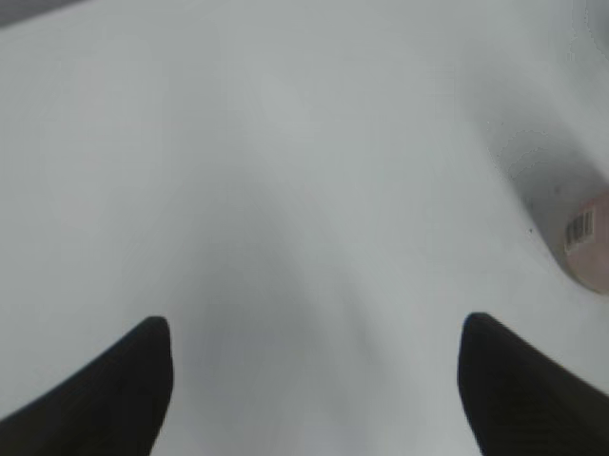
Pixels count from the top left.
> Say whether pixel x=595, y=130 sits closer to the lens than pixel x=373, y=406 does.
no
> How far does pixel x=278, y=58 lie from the point of view of this shot? A rough figure will do.
40 cm
> I need to know which is nearer the camera, pixel x=143, y=313 or pixel x=79, y=152.
pixel x=143, y=313
> How much distance separates the camera from pixel x=427, y=385? A rough figure will do.
29 cm
> How far from pixel x=278, y=58 is pixel x=373, y=406? A rough figure will do.
28 cm
> I'd like the distance from the camera to pixel x=585, y=377. A rough figure will do.
29 cm
> Say how far pixel x=585, y=377 is from pixel x=595, y=130. A rough figure will do.
18 cm
